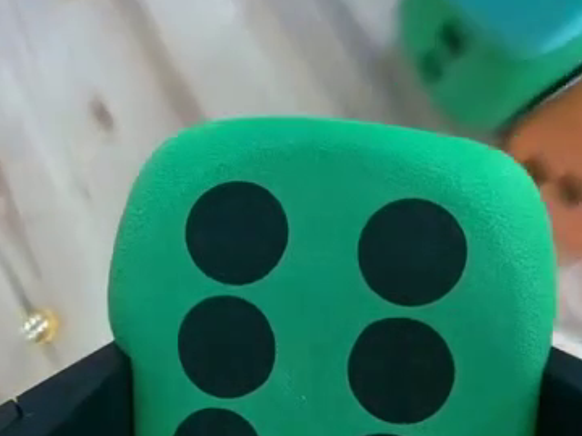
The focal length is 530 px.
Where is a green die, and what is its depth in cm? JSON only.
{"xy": [328, 331], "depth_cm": 8.2}
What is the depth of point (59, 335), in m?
0.272
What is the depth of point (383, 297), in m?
0.080
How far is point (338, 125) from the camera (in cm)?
8.2
